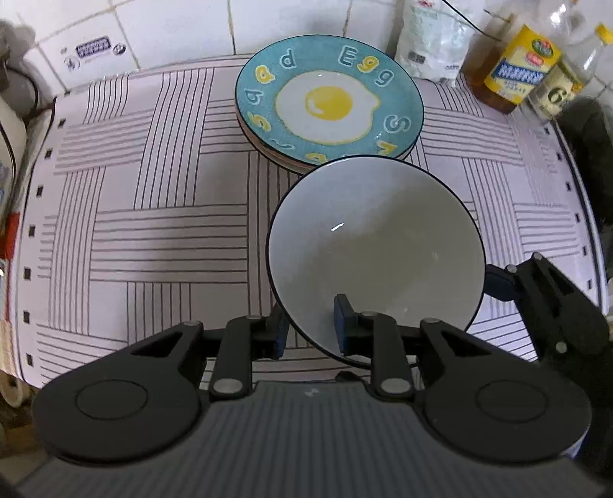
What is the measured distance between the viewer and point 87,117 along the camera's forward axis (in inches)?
10.38

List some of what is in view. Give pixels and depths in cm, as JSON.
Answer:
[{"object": "white bowl", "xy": [374, 253], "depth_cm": 18.3}]

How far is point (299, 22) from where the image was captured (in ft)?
0.90

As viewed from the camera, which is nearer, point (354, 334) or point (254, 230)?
point (354, 334)

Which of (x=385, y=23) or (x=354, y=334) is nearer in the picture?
(x=354, y=334)

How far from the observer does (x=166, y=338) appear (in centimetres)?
8.0

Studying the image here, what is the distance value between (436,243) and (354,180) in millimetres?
68

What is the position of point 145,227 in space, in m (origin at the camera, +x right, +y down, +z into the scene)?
(-0.160, -0.019, 0.247)

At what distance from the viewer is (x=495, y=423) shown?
1.72 inches

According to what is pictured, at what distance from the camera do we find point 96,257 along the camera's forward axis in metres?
0.23

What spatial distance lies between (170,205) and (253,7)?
253 mm

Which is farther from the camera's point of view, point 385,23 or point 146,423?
point 385,23

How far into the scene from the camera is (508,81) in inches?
10.65

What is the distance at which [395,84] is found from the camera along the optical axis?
275 millimetres

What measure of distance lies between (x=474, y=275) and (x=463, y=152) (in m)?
0.21

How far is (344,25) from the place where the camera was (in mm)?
281

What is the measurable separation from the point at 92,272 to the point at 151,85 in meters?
0.24

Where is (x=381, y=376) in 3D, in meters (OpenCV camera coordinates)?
(0.019, 0.033, 0.065)
